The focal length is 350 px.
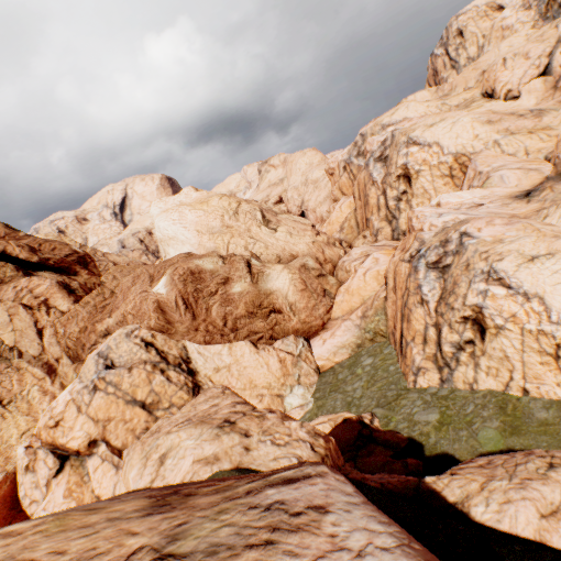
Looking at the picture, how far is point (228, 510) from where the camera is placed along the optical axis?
3.29m

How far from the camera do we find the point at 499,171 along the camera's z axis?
96.5 feet

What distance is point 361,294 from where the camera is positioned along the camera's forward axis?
32.8 meters

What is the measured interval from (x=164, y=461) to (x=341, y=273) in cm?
3138

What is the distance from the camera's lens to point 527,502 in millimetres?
5058

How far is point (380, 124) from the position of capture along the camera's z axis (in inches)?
2154

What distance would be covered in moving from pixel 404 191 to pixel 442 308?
2428 centimetres

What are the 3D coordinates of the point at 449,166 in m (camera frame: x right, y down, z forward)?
(17.27, -11.73, 35.57)

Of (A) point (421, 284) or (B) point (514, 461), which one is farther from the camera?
(A) point (421, 284)

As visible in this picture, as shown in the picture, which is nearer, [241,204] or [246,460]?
[246,460]

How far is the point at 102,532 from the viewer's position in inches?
126

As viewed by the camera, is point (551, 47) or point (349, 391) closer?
point (349, 391)

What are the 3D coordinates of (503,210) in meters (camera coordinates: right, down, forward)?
(15.33, -4.87, 24.10)

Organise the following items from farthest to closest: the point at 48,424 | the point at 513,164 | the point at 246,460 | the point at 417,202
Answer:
the point at 417,202
the point at 513,164
the point at 48,424
the point at 246,460

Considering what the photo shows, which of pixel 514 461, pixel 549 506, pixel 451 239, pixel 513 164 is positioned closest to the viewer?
pixel 549 506

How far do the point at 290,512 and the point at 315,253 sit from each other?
3644cm

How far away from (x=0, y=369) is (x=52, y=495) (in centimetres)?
1127

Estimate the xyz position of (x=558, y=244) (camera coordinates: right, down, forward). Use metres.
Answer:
(13.05, -1.72, 16.55)

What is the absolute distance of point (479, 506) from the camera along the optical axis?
5.40 meters

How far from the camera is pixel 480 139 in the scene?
34311 millimetres

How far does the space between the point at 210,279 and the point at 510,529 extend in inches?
1093

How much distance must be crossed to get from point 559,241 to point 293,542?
19.4m

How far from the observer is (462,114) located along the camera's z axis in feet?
121
